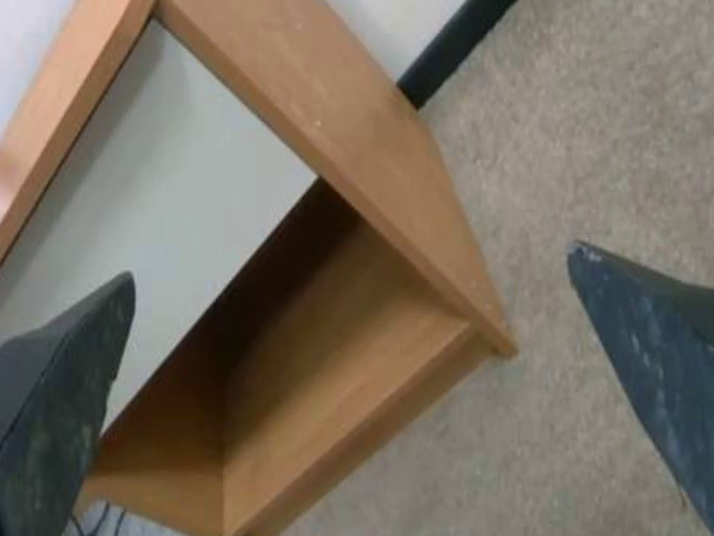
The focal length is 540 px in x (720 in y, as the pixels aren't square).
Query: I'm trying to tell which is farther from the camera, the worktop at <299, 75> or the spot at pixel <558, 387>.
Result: The spot at pixel <558, 387>.
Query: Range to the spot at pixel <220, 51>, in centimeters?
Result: 34 cm.
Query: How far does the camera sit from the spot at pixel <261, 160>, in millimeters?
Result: 392 mm.
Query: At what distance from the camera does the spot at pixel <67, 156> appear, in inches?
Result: 14 in.
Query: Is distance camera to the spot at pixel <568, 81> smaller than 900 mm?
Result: Yes.
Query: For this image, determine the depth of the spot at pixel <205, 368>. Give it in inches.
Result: 30 in.
